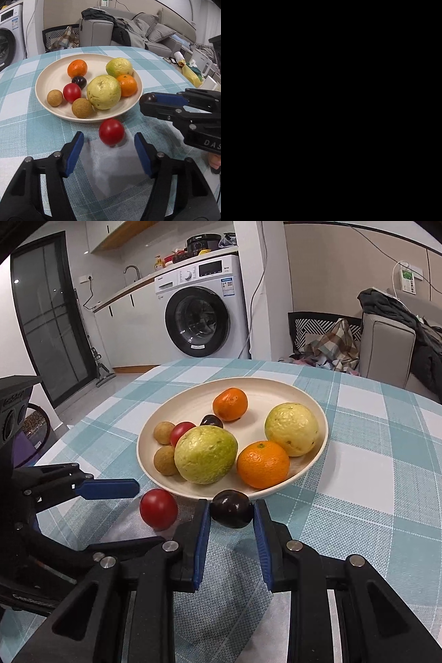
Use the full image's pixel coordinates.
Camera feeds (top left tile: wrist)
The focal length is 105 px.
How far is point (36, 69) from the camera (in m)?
0.222
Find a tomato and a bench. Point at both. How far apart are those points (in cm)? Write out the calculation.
Tomato: at (111, 134), depth ≈ 11.1 cm
Bench: at (97, 32), depth ≈ 70.4 cm
Difference in the image plane ≈ 64.5 cm
Depth difference = 70.4 - 11.1 = 59.3 cm
Total distance = √(difference in the image plane² + depth difference²) = √(64.5² + 59.3²) = 87.6 cm
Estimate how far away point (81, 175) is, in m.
0.098
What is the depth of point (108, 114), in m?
0.154
